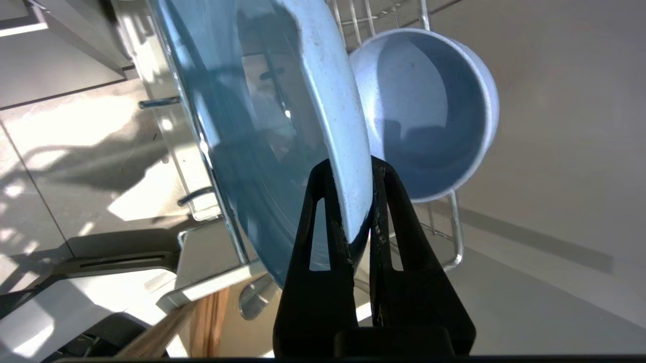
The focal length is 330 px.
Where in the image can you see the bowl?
(429, 111)

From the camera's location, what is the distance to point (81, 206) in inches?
26.72

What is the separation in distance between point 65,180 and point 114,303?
1.063 ft

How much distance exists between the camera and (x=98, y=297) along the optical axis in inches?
19.54

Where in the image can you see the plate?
(283, 116)

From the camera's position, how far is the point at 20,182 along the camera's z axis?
643 mm

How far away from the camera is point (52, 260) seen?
0.682 meters

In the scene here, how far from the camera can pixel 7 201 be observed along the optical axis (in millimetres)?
644

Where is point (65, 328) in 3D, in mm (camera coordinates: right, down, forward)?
(-392, 217, 493)

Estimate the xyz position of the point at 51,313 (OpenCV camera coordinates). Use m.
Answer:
(-0.407, 0.192, 0.486)

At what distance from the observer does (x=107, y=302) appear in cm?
50.0

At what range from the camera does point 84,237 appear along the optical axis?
0.689 meters

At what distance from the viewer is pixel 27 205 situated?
65.3 centimetres
